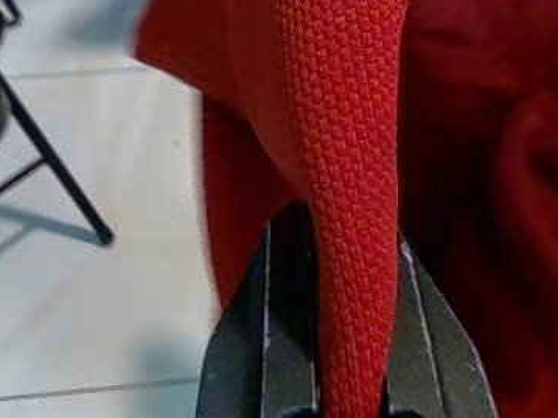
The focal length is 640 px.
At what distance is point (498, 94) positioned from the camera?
0.359 ft

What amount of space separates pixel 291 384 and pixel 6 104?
71.5cm

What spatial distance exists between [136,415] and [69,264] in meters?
0.24

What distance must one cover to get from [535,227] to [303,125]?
6.9 cm

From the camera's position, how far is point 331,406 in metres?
0.07

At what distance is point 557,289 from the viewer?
0.12 metres

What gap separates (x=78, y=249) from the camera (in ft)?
3.16

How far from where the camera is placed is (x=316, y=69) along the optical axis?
63 mm

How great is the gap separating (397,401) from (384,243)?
1.6 centimetres

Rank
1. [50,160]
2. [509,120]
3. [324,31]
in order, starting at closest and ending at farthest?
[324,31] → [509,120] → [50,160]

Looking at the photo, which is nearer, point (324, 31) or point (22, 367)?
point (324, 31)

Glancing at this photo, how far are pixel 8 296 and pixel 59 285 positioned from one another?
2.88 inches

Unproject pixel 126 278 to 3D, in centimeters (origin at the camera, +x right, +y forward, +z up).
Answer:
(-22.9, 95.0, -10.3)

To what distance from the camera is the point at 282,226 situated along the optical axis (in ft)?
0.28

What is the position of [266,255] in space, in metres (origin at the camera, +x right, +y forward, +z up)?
(-0.002, 0.080, -0.006)

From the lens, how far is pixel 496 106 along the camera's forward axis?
111mm

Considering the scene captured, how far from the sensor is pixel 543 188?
0.12 m

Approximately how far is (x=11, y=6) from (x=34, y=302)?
57.3cm

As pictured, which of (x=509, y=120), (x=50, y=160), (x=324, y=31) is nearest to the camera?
(x=324, y=31)

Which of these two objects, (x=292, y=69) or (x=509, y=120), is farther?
(x=509, y=120)

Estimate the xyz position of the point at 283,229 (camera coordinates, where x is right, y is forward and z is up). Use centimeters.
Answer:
(0.1, 8.4, -0.3)

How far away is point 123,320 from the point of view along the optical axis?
925 millimetres

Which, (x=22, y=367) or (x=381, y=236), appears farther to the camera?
(x=22, y=367)
